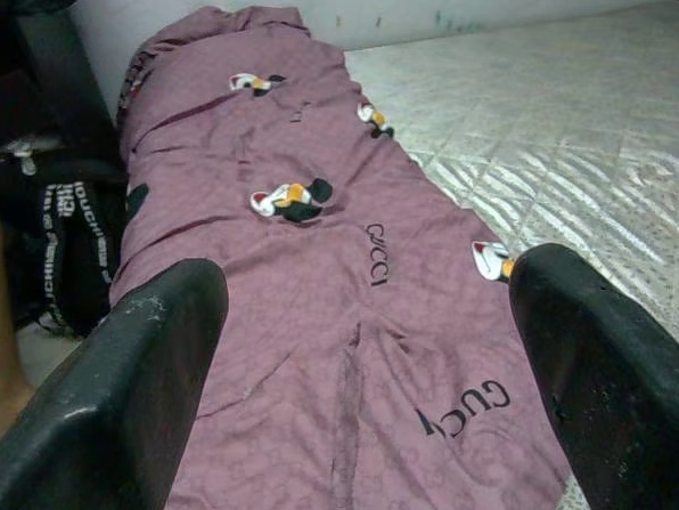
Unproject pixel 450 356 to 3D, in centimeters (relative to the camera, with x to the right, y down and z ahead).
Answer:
(10.0, 9.2, 42.0)

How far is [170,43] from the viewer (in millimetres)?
1110

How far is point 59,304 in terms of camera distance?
3.186ft

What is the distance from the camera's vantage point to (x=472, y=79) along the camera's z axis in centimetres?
108.2

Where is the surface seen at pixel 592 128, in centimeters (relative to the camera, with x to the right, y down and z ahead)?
(47.0, -23.5, 85.8)

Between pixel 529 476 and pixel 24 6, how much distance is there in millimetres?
990

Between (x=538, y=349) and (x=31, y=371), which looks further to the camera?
(x=31, y=371)

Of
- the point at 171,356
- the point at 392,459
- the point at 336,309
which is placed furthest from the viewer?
the point at 336,309

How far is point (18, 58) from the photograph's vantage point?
2.748ft

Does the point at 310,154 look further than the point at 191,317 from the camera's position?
Yes

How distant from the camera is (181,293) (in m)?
0.081

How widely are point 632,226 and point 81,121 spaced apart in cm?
105.0

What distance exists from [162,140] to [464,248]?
59.8 cm

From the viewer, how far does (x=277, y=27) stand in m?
1.145

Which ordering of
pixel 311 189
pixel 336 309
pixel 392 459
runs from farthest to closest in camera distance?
pixel 311 189
pixel 336 309
pixel 392 459

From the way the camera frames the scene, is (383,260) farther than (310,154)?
No

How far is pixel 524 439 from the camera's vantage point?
356mm

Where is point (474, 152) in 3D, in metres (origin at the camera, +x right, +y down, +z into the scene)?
(0.238, -0.181, 0.819)

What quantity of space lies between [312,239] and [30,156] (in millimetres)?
693

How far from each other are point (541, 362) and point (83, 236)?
3.439ft

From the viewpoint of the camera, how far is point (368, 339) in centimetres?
42.1

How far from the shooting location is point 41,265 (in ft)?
3.143

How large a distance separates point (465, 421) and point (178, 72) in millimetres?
953
